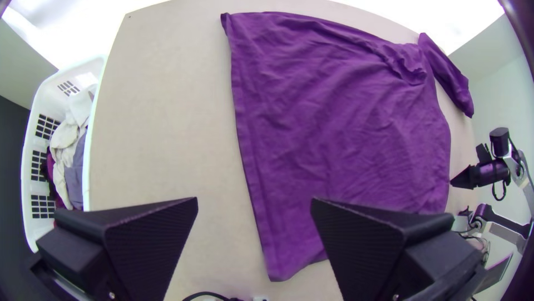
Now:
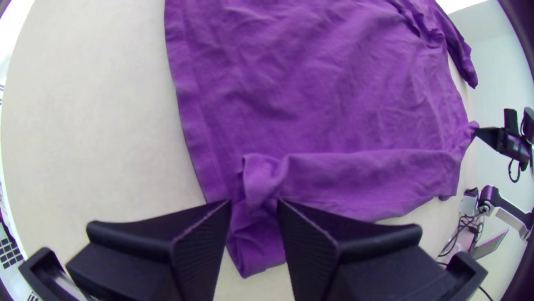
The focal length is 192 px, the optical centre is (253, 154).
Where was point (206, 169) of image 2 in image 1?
[245, 147]
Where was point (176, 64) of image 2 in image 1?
[235, 98]
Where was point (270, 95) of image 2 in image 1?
[278, 117]
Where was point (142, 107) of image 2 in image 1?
[217, 115]
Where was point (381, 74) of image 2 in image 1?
[351, 108]
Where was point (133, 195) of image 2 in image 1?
[205, 155]
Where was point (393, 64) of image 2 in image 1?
[363, 101]
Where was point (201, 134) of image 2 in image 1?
[245, 131]
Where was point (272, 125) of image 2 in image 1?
[278, 131]
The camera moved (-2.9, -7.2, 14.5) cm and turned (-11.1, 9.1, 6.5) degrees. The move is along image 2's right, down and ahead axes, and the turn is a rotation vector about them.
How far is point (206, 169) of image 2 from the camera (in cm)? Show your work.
Match in image 1: (245, 147)
Lens distortion: small
Corrected for the turn = (245, 147) rotated by (11.1, -9.1, -6.5) degrees = (210, 111)
Parallax in y = 111 - 169 = -58 px
Pixels from centre = 111 - 154 = -43 px
Depth = (focal length × move down - pixels from centre × move ahead) / parallax = (192 × (-7.2) - (-43) × 14.5) / (-58) = (-1382.4 - (-623.5)) / (-58) = -758.9 / (-58) = 13.1 cm
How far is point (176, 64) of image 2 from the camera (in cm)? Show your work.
Match in image 1: (235, 98)
Lens distortion: too large to triangulate
Depth ≈ 12.2 cm
